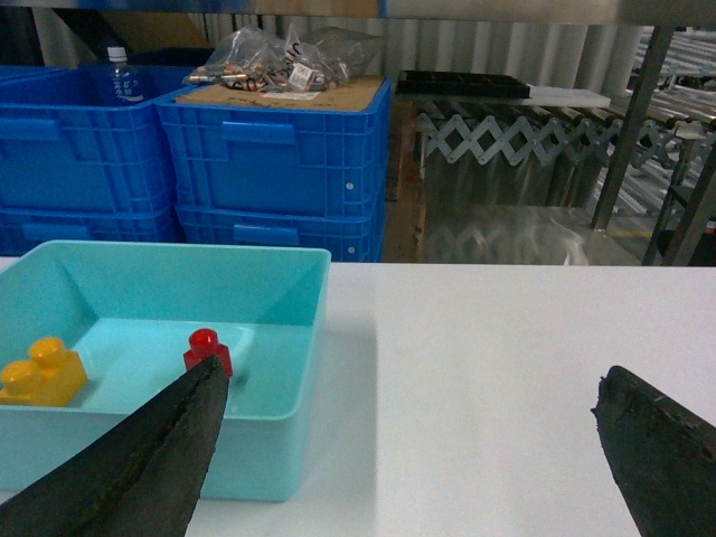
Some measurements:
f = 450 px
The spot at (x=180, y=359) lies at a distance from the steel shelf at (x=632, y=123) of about 130.9 cm.
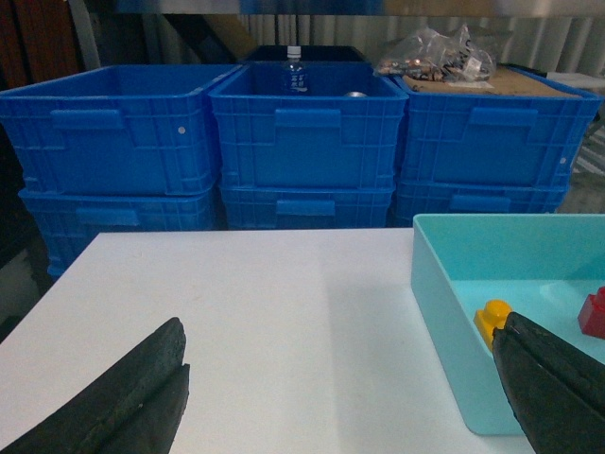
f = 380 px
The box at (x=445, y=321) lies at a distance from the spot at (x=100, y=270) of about 46.6 cm.
